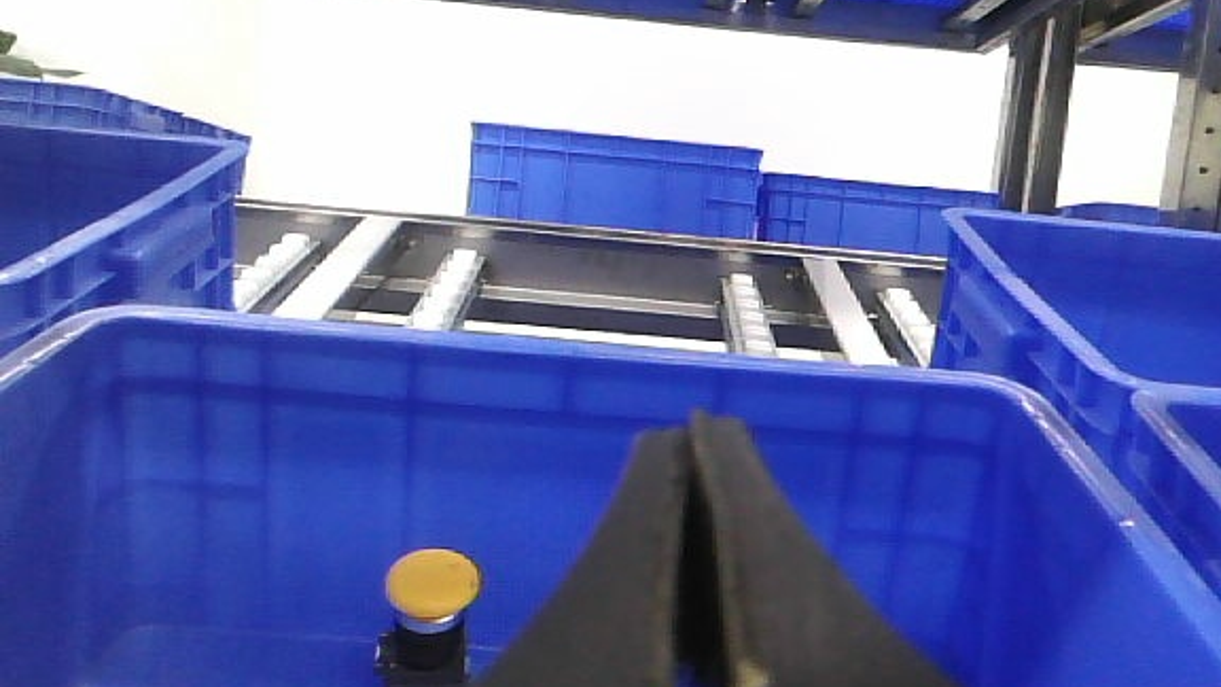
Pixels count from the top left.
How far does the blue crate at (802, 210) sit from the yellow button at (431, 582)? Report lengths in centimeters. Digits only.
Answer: 104.1
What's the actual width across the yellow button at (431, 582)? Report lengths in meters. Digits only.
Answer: 0.036
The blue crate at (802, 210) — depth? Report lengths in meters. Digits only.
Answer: 1.412
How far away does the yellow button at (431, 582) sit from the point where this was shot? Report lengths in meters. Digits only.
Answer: 0.416
